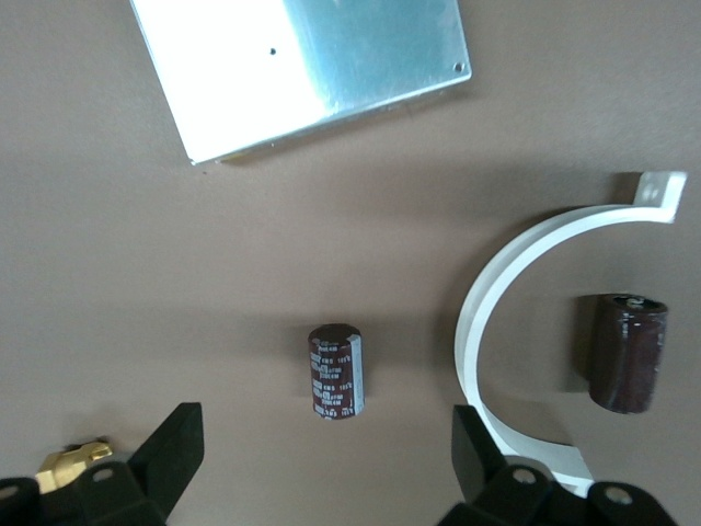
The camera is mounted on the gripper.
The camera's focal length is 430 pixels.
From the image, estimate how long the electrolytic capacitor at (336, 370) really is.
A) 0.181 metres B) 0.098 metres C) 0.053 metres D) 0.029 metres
C
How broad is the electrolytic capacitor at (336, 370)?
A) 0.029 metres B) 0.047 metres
A
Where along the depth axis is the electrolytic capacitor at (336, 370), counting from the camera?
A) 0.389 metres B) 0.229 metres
B
